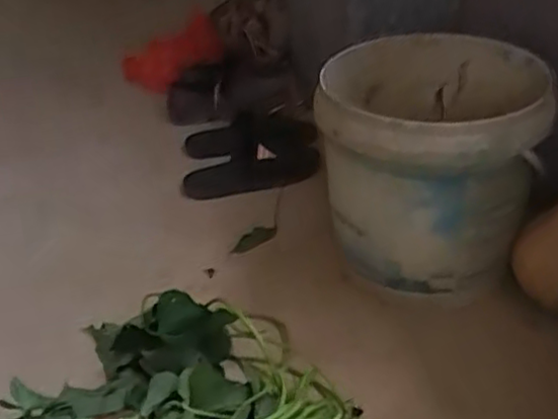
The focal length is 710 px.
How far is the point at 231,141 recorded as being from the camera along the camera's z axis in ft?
4.51

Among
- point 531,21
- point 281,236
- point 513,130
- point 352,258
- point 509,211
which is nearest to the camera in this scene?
point 513,130

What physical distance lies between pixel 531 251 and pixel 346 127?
1.002 feet

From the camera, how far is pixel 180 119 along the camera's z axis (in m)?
1.43

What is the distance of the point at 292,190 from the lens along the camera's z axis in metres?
1.28

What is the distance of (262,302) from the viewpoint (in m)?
1.06

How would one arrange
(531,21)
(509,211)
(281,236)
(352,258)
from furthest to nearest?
(531,21)
(281,236)
(352,258)
(509,211)

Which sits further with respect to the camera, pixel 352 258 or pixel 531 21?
pixel 531 21

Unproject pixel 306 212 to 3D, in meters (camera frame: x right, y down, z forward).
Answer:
(0.047, 0.004, 1.220)

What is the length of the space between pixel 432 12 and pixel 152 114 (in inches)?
24.39

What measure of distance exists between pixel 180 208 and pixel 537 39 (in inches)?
30.87

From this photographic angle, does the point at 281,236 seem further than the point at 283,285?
Yes

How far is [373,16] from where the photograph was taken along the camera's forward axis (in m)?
1.22

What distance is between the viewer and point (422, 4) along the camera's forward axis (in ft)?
4.10

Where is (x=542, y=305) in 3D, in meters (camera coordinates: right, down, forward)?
(0.355, 0.129, 0.965)

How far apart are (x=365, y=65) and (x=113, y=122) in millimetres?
738

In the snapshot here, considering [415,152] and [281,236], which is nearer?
[415,152]

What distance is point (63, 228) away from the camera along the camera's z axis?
1.22m

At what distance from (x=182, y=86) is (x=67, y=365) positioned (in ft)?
2.16

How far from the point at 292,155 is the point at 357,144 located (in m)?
0.46

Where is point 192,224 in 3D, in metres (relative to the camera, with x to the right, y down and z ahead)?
(-0.148, 0.025, 1.212)

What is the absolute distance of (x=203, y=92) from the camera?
1448mm

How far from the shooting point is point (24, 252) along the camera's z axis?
1.23 metres
